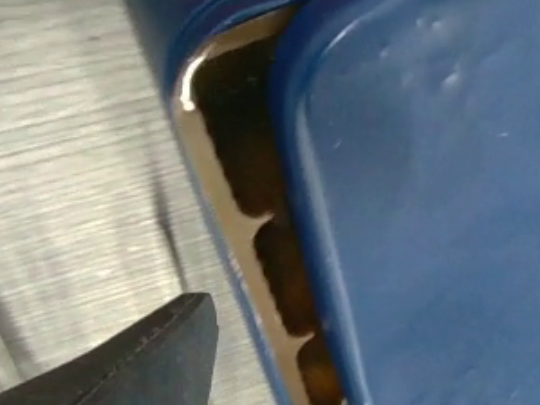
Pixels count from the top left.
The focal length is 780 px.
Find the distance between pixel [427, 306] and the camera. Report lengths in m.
0.198
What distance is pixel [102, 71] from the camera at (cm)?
21.3
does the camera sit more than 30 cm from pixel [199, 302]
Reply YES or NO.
NO
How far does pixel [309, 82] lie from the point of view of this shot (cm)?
14.9
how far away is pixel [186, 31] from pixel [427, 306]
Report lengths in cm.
9.3
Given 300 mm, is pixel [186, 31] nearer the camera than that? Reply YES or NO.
YES
